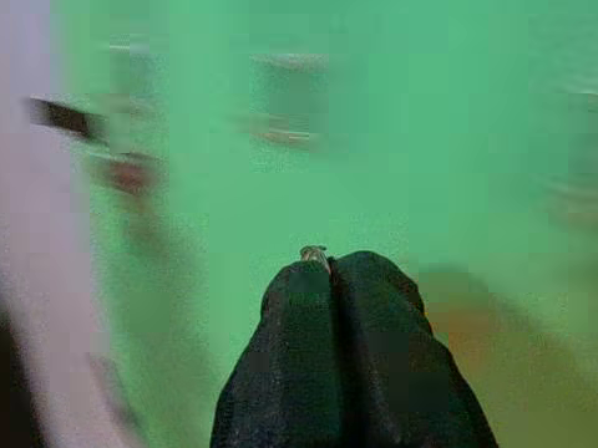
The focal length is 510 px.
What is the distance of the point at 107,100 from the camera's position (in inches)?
9.19

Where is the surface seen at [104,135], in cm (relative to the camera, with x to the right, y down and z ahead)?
(-9.8, -4.4, 24.8)

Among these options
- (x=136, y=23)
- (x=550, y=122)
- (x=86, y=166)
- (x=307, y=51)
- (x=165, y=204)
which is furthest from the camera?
(x=86, y=166)

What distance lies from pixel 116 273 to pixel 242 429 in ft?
0.852

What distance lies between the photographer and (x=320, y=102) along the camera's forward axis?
0.466 feet

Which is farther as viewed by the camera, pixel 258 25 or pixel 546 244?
pixel 258 25

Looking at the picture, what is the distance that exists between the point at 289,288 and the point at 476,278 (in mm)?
57

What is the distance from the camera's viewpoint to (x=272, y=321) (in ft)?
0.249

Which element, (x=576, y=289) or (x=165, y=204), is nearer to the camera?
(x=576, y=289)

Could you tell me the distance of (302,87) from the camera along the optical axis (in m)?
0.145

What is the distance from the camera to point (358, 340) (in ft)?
0.235

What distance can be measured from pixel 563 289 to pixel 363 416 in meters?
0.066

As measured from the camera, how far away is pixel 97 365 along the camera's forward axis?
39.2 centimetres

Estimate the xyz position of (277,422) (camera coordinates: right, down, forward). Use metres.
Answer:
(-0.003, 0.023, 0.058)

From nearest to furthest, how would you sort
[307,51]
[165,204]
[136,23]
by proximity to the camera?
[307,51], [136,23], [165,204]

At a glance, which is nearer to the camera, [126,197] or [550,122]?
[550,122]

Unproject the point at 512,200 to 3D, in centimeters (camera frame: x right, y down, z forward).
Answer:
(4.6, -0.5, 10.9)

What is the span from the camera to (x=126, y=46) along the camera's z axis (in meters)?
0.207

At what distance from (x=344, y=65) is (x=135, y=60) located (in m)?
0.112

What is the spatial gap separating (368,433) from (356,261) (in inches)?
1.59

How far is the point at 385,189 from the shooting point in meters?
0.134

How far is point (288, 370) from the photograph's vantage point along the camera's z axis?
0.065 m

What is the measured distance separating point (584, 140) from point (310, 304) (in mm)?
62
